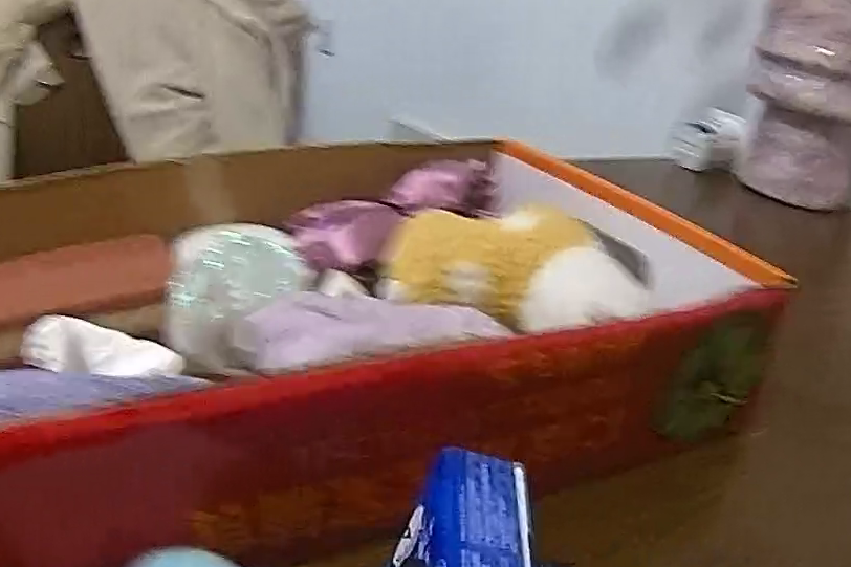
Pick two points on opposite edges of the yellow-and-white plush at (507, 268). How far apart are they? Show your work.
Real span ~ 11.0 cm
Edge pixels: (386, 268), (624, 268)
Span in pixels = 624 - 386 = 238 px
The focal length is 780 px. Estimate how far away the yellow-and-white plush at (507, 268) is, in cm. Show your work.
Depth = focal length * real span / span in pixels = 780 * 11.0 / 238 = 36.1 cm
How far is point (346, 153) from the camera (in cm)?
41.8
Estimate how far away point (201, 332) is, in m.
0.286
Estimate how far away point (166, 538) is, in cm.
20.1
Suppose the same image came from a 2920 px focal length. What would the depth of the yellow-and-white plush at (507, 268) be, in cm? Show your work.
Depth = focal length * real span / span in pixels = 2920 * 11.0 / 238 = 135.0 cm
